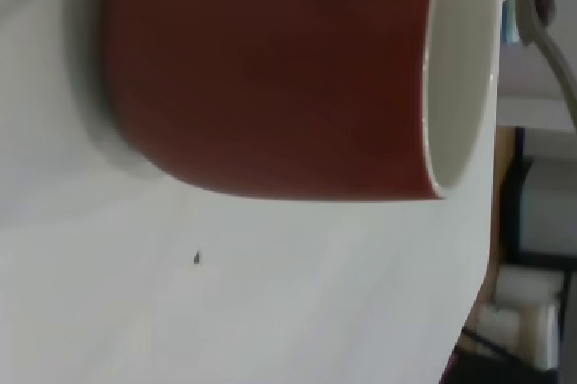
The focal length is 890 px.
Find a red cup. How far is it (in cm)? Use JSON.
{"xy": [286, 29], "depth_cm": 19.6}
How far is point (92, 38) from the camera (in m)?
0.222
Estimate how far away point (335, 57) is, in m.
0.193
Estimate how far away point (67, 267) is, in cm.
22.6
